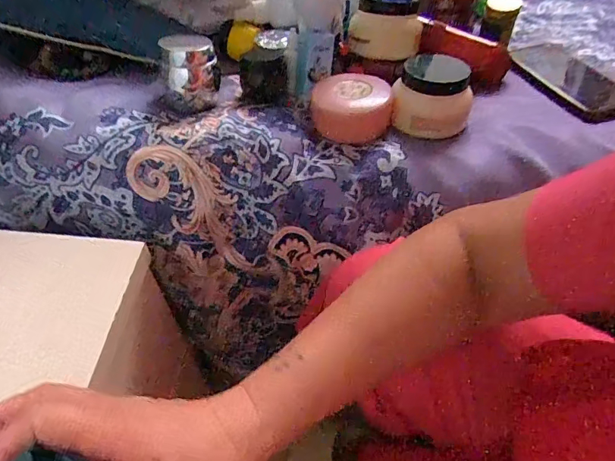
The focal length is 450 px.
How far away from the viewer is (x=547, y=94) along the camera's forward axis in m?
0.52

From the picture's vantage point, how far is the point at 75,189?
43.9 centimetres

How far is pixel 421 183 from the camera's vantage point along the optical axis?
444 millimetres

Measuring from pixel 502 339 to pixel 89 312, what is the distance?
0.36 m

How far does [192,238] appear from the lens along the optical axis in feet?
1.51

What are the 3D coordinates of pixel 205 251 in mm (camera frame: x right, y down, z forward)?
(-109, 22, 469)

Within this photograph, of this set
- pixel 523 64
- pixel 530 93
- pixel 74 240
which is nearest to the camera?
pixel 74 240

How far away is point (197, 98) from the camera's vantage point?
19.17 inches

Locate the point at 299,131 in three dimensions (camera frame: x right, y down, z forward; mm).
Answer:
(-9, -103, 465)

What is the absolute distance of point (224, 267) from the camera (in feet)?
1.57

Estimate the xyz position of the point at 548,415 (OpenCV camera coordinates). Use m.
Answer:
(0.168, 0.130, 0.317)

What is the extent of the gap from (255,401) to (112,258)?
0.24 m

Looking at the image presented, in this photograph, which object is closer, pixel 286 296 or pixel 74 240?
pixel 74 240

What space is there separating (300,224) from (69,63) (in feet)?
1.05

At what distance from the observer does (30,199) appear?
452 millimetres

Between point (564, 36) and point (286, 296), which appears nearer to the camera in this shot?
point (286, 296)

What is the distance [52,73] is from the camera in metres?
0.50

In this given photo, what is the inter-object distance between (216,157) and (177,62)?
0.12m

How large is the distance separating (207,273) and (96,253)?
0.11 m

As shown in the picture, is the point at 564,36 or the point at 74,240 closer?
the point at 74,240

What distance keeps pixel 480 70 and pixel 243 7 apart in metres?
0.32

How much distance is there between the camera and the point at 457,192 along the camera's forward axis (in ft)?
1.45

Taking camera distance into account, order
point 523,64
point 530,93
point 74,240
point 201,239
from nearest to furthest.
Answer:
point 74,240 < point 201,239 < point 530,93 < point 523,64
